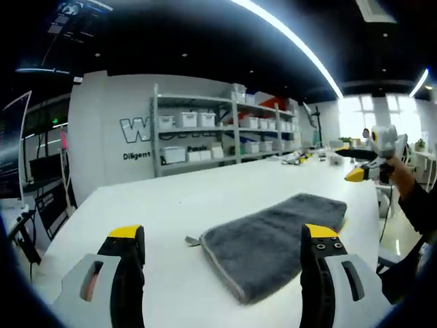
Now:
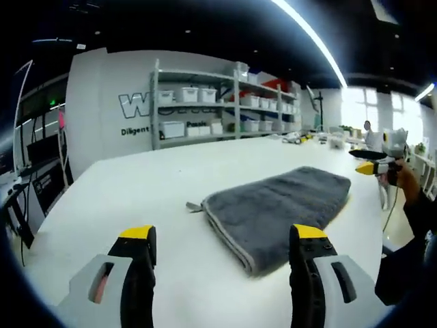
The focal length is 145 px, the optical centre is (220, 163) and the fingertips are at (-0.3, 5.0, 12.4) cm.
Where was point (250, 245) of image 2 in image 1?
[242, 279]
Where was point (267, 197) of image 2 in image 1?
[261, 231]
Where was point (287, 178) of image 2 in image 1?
[282, 208]
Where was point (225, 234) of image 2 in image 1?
[220, 268]
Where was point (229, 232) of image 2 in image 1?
[223, 267]
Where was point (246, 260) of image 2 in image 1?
[237, 292]
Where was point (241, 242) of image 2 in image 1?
[234, 276]
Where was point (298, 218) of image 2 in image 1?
[290, 251]
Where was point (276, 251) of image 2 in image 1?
[266, 284]
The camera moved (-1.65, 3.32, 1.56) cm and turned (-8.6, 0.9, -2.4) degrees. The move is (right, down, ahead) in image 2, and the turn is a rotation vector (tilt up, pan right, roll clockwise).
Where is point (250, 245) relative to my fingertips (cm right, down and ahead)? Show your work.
In image 1: (242, 279)
Lens distortion: large, but it has little effect on this depth
Without the rotation = (242, 279) rotated by (8.6, -0.9, 2.4) degrees = (234, 247)
Shift in x = 234 - 250 = -16 px
Pixels from centre = 234 - 220 = 14 px
Depth = (focal length * move right - pixels from centre * move ahead) / shift = (145 * (-1.65) - 14 * 1.56) / (-16) = (-239.25 - 21.84) / (-16) = -261.09 / (-16) = 16.3 cm
Right of the camera ≈ 3.9 cm
Down from the camera ≈ 10.6 cm
Offset = (right, down, depth) - fingertips = (3.9, 10.6, 16.3) - (-0.3, 5.0, 12.4) = (4.2, 5.6, 3.9) cm
If I closed now, would that point be between the fingertips? no
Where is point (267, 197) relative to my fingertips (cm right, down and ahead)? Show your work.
In image 1: (261, 231)
Lens distortion: too large to triangulate
Depth ≈ 25.9 cm
Right of the camera ≈ 8.7 cm
Down from the camera ≈ 6.5 cm
Offset = (right, down, depth) - fingertips = (8.7, 6.5, 25.9) - (-0.3, 5.0, 12.4) = (9.0, 1.5, 13.5) cm
If I closed now, would that point be between the fingertips? no
